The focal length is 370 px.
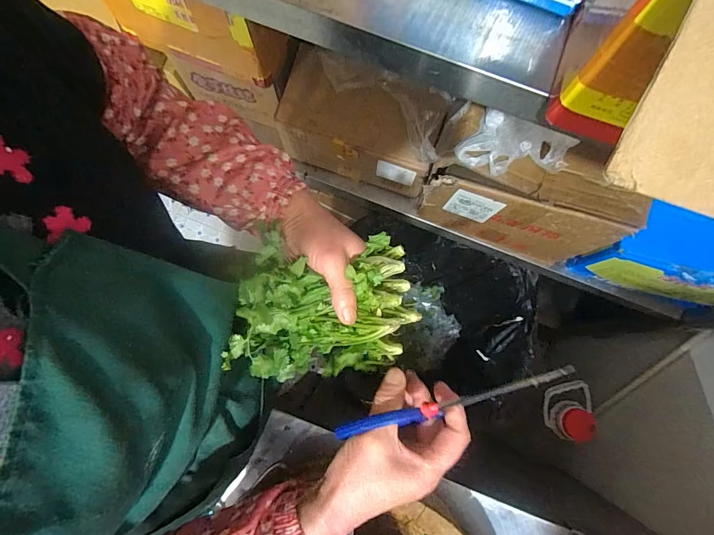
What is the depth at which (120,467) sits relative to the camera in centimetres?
22.8

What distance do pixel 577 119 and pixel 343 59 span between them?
0.403 m

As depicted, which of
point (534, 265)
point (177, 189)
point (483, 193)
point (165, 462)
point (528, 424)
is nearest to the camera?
point (165, 462)

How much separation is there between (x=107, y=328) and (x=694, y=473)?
3.240 ft

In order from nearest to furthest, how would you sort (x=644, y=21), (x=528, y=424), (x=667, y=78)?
1. (x=667, y=78)
2. (x=644, y=21)
3. (x=528, y=424)

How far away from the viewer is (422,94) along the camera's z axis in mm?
580

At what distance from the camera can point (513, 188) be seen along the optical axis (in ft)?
1.911

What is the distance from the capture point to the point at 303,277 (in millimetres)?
340

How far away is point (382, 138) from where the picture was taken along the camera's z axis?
0.650m

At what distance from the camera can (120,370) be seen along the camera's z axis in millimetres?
221

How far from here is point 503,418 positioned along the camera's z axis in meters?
1.133

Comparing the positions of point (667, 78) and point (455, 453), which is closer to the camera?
point (667, 78)

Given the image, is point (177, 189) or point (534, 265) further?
point (534, 265)

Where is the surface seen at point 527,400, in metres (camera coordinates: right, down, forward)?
(0.521, 0.407, 1.130)

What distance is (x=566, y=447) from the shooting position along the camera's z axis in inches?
37.66

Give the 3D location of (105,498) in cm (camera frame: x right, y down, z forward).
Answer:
(-14.9, 13.7, 21.9)

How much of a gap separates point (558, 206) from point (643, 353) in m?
0.633

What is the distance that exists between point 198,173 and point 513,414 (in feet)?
3.740

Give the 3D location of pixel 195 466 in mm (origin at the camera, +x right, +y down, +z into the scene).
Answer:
(-167, 205, 380)

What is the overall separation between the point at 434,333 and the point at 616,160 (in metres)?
0.890

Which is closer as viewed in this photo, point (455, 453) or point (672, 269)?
point (455, 453)

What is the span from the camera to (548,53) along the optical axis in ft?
1.303

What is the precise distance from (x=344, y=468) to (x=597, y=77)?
0.364 meters
